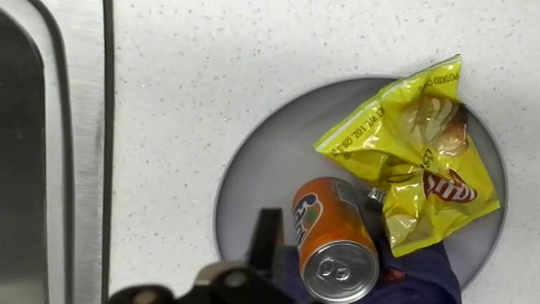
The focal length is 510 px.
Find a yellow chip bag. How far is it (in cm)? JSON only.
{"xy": [402, 143], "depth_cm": 38.9}
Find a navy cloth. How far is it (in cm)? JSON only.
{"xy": [412, 302], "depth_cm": 40.4}
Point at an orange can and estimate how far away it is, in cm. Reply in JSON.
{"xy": [337, 250], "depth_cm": 35.4}
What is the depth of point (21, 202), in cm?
54.8
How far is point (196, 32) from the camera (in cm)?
38.3
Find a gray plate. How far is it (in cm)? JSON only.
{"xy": [275, 162], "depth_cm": 43.1}
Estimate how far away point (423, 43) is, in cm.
41.3
